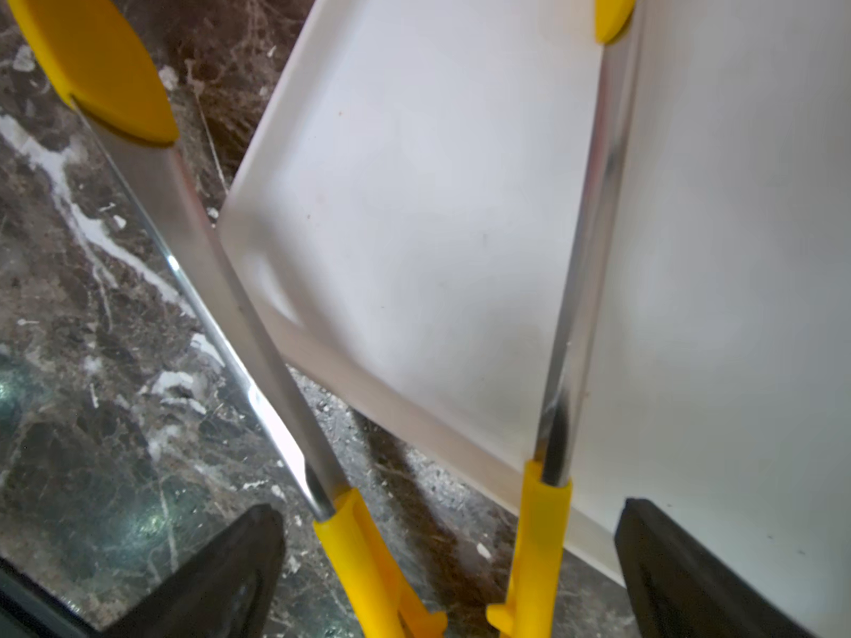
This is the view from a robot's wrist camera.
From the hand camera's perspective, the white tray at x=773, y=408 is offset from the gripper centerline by 0.2 centimeters up.
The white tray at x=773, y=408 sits 13.0 centimeters from the camera.
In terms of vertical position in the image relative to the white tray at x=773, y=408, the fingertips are further down.
